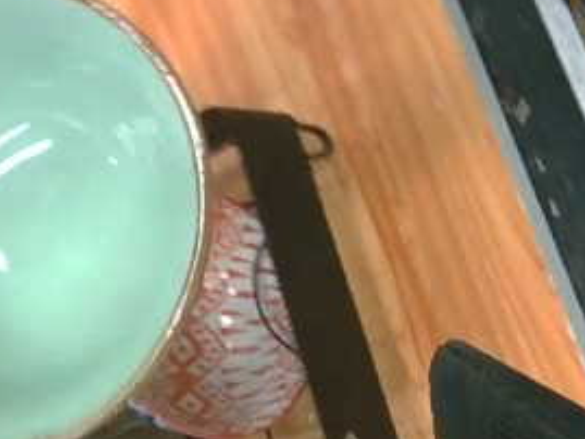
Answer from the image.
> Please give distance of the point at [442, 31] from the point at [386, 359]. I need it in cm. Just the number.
15.1
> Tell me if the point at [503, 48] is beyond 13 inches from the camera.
yes
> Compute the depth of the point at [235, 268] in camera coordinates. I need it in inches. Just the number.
18.5
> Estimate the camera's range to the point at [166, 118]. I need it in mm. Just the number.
232
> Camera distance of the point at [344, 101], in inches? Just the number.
18.2
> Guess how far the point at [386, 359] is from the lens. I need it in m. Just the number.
0.447
